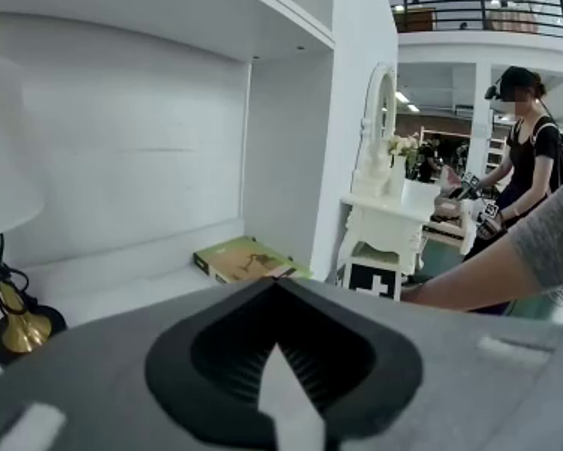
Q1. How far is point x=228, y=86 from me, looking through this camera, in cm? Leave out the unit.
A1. 46.1

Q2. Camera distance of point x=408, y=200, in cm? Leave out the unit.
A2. 123.0

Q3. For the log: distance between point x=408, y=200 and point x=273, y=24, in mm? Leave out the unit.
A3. 1241

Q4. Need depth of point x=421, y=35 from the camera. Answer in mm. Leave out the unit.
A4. 2244

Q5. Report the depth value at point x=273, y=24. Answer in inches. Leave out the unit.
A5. 10.1

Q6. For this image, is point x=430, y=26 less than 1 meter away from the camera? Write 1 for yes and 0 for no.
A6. 0

